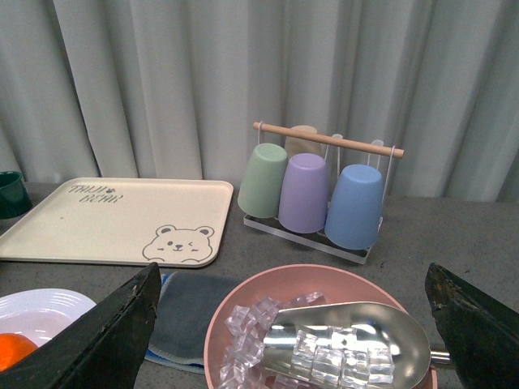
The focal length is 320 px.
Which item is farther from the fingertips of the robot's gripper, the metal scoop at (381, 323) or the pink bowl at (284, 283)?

the pink bowl

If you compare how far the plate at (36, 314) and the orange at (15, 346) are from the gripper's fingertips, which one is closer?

the orange

